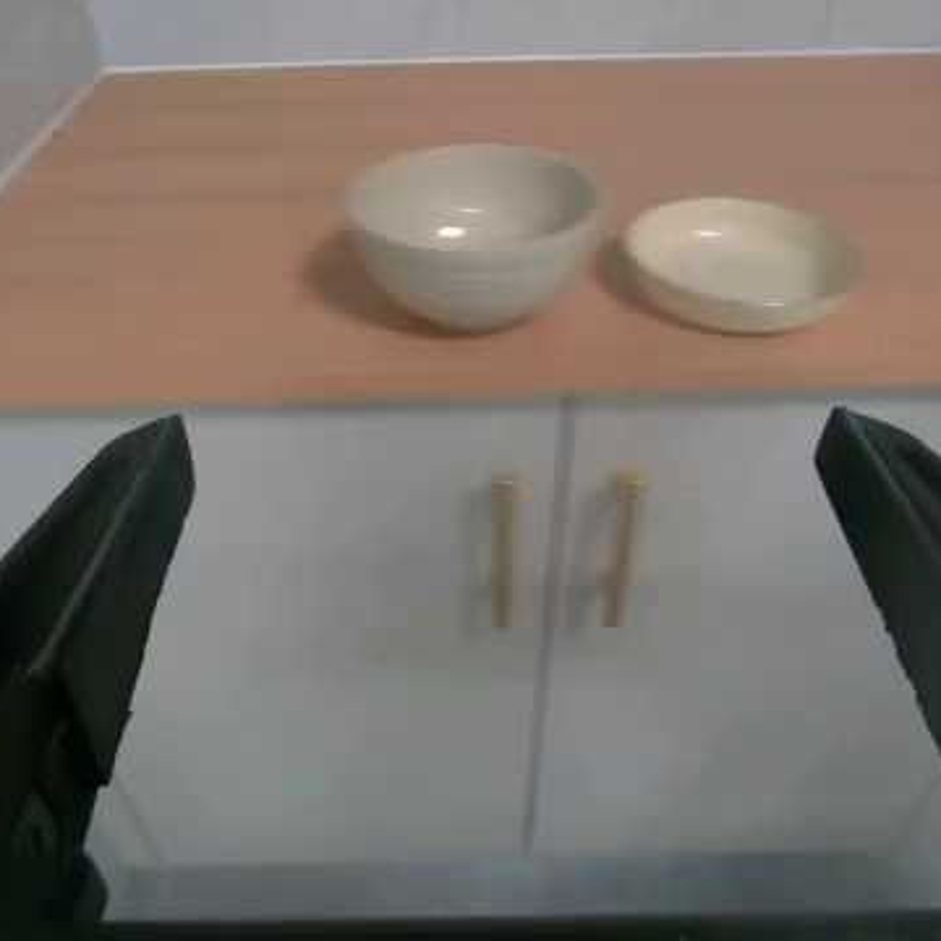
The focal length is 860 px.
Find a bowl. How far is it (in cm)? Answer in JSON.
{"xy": [477, 213], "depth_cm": 52.8}
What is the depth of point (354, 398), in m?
0.462
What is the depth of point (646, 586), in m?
0.618
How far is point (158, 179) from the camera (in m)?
0.656
